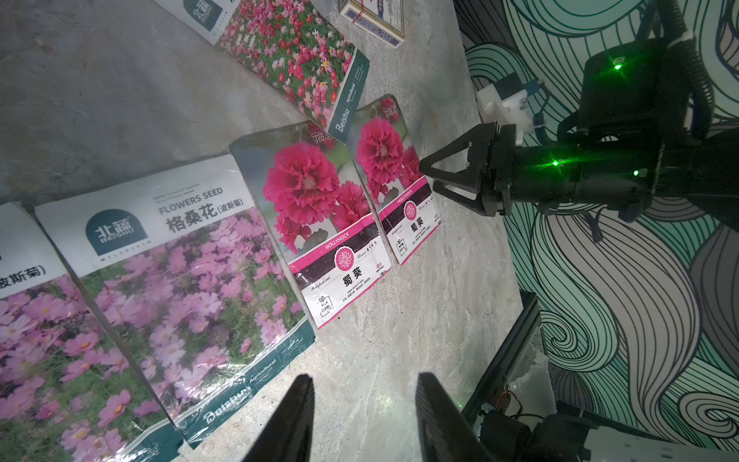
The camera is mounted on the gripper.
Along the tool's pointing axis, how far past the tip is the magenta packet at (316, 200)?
Approximately 18.1 cm.
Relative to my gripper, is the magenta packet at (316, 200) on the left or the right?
Left.
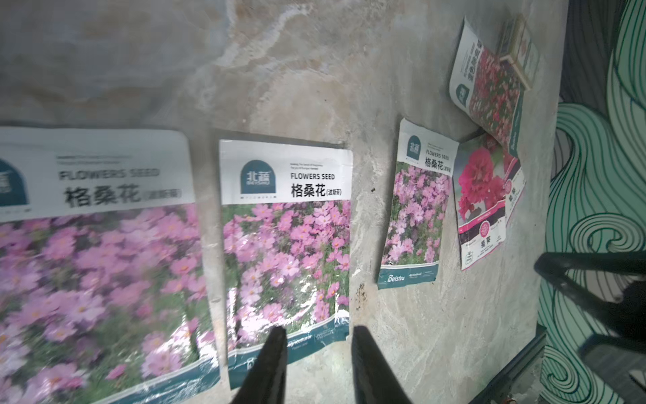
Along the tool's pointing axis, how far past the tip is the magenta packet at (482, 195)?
Approximately 24.5 cm.
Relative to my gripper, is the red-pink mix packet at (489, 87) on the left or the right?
Right.
